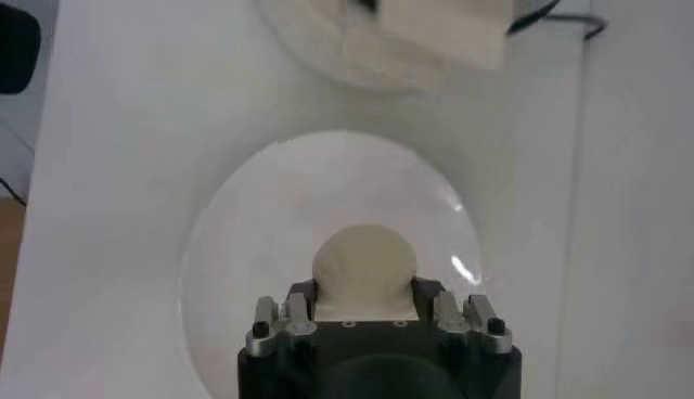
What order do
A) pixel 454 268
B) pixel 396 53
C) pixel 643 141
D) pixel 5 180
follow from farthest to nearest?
1. pixel 5 180
2. pixel 643 141
3. pixel 454 268
4. pixel 396 53

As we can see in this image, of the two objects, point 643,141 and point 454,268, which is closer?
point 454,268

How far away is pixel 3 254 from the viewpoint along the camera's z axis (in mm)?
689

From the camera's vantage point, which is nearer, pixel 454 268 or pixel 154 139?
pixel 154 139

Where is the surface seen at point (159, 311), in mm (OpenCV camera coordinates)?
(-176, 98, 328)

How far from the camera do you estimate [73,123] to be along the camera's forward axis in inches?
12.23

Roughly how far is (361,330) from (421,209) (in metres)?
0.250

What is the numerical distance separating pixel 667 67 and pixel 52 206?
784 millimetres

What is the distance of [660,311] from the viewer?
1.710ft

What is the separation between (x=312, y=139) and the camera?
0.343 meters

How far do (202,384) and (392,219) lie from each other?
24.0cm

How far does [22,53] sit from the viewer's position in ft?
2.365

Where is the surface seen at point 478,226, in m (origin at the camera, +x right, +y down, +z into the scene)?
(0.156, 0.024, 0.431)

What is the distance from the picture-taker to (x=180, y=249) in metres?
0.334

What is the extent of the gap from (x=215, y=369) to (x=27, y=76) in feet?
2.586

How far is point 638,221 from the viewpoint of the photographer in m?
0.506

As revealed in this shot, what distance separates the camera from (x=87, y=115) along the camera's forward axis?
314 millimetres

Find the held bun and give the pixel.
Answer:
(363, 271)
